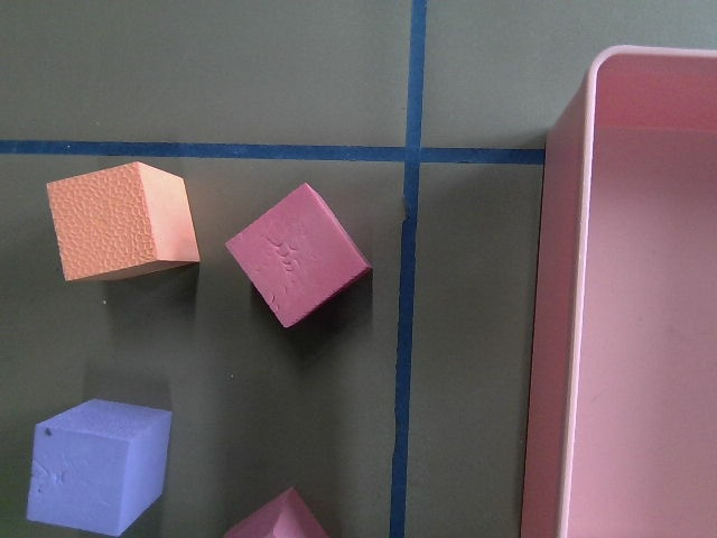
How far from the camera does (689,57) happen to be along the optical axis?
242 mm

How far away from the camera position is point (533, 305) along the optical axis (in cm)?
34.6

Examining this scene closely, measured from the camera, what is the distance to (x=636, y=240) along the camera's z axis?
13.32 inches

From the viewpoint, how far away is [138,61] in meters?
0.37

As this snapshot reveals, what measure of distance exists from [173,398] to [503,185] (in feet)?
0.90

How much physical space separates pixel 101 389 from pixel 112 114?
0.20 metres

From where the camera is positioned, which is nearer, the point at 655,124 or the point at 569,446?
the point at 569,446

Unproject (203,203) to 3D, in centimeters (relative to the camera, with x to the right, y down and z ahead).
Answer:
(-11.0, -4.5, 36.3)

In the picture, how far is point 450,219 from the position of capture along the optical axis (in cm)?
35.0

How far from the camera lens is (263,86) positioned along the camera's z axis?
35.9cm

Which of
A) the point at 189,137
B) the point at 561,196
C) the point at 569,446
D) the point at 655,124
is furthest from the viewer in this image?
the point at 189,137

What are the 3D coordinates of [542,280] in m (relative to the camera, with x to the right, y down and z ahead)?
(0.116, 0.009, 0.327)

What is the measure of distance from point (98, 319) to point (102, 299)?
15 millimetres

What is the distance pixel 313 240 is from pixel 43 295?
0.22 m

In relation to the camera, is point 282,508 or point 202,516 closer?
point 282,508

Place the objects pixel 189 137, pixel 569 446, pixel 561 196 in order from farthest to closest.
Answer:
pixel 189 137
pixel 561 196
pixel 569 446

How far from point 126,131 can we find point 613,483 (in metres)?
0.41

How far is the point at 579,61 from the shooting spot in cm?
34.2

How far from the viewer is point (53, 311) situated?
37.4 cm

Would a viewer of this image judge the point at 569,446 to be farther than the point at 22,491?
No

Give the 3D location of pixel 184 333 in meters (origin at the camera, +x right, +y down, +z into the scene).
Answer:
(-0.124, 0.047, 0.366)

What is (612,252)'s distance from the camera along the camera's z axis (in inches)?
13.38

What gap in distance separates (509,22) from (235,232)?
0.23m
